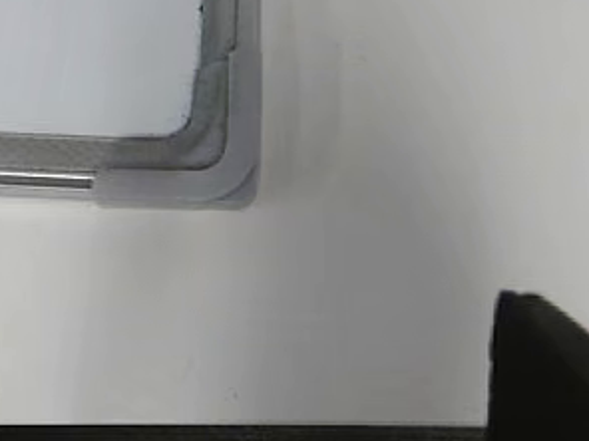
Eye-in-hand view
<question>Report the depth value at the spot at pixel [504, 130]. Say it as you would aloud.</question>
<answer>twelve inches</answer>
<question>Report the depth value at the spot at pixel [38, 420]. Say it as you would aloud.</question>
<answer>eleven inches</answer>
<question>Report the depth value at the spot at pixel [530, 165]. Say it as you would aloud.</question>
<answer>twelve inches</answer>
